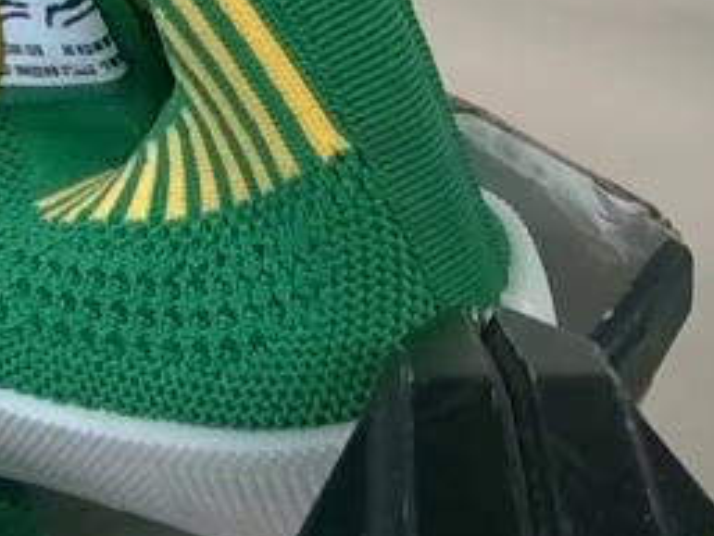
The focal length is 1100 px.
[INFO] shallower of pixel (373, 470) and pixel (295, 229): Pixel (373, 470).
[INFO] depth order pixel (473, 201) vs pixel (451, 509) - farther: Pixel (473, 201).
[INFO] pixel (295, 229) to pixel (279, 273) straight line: 5 mm.
